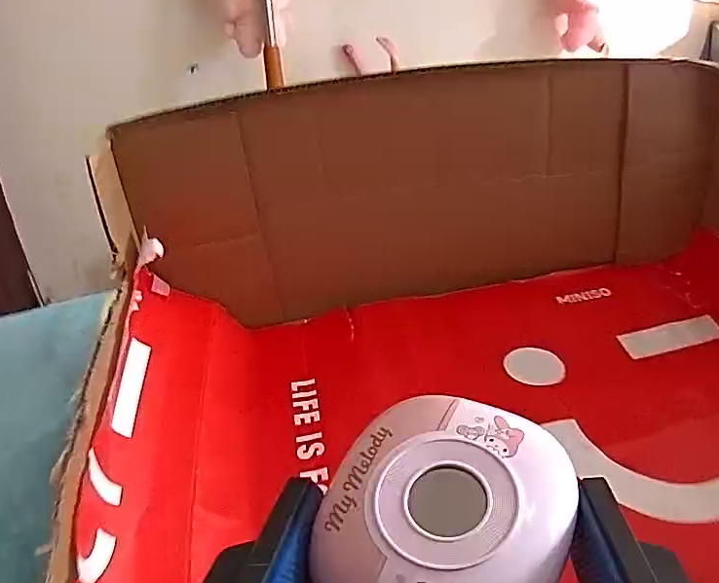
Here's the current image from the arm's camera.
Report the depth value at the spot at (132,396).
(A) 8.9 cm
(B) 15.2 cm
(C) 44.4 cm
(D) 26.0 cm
(D)
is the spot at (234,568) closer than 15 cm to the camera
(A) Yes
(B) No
(A)
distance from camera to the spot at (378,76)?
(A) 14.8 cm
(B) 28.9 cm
(B)
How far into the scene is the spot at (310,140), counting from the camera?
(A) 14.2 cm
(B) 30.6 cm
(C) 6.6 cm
(B)
